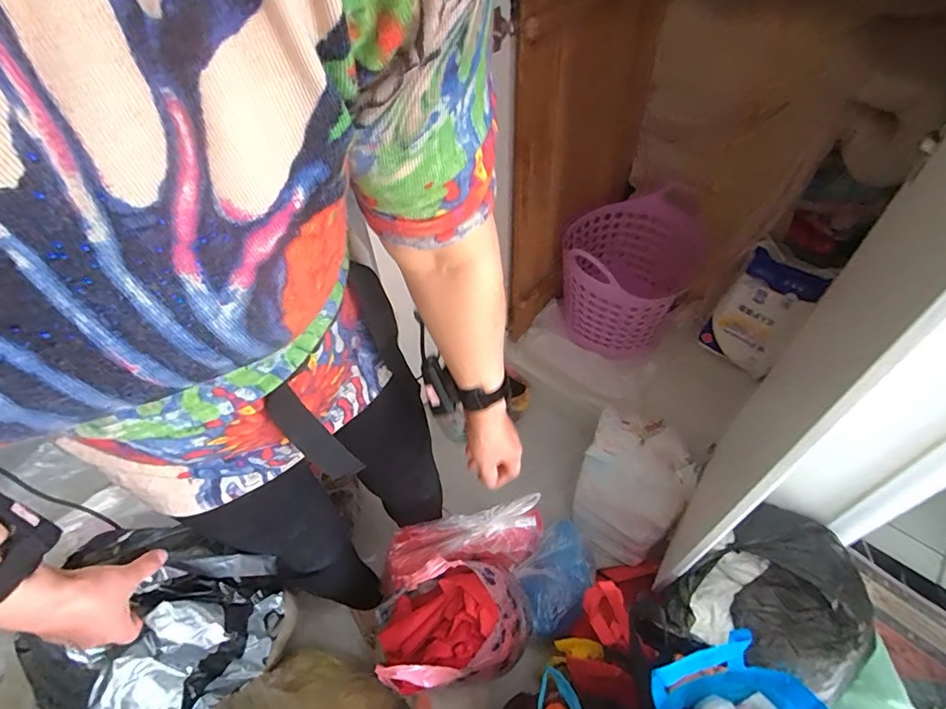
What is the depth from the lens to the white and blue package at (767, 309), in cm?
136.3
